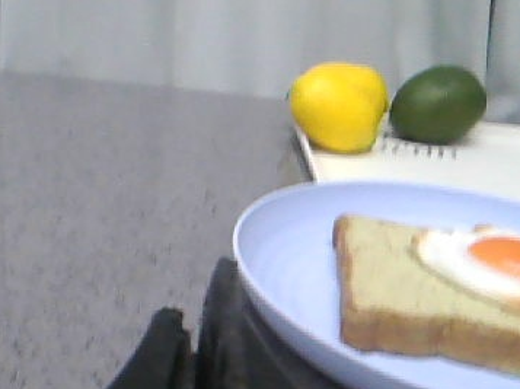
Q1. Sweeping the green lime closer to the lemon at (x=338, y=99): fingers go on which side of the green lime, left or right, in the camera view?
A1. right

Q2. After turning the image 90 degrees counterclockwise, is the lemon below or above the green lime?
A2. below

